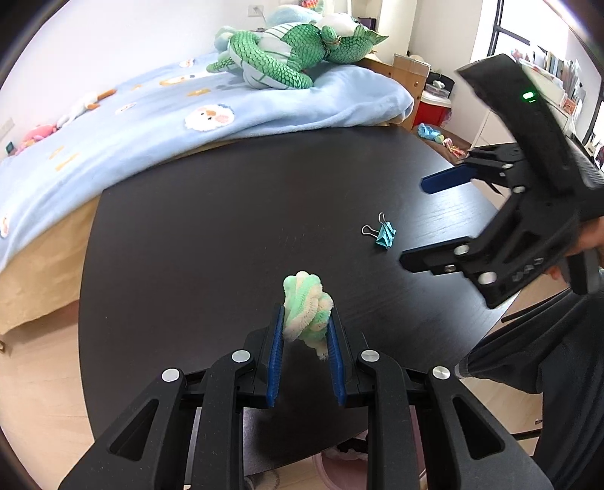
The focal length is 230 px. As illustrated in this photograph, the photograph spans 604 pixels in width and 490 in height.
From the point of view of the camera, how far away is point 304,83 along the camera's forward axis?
374 mm

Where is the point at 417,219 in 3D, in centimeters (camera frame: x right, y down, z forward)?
(13.2, -4.3, 24.8)

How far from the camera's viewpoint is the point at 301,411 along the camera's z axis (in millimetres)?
134

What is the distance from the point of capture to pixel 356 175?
0.938ft

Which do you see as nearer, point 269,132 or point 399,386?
point 399,386

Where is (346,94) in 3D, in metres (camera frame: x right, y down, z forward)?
(0.083, -0.321, 0.376)

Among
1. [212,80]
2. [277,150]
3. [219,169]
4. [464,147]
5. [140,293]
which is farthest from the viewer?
[464,147]

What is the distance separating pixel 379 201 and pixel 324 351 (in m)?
0.199

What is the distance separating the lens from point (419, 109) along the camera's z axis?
1.142 meters

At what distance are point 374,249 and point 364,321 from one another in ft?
0.244

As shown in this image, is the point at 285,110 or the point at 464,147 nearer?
the point at 285,110

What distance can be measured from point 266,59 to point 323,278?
40.5 cm

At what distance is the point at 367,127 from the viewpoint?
390 millimetres

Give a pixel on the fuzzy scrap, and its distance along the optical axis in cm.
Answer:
(307, 307), 10.1 cm

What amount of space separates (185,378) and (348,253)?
17.5 centimetres

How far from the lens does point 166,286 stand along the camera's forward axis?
0.589ft

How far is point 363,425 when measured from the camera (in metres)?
0.128

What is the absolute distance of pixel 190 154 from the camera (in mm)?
303
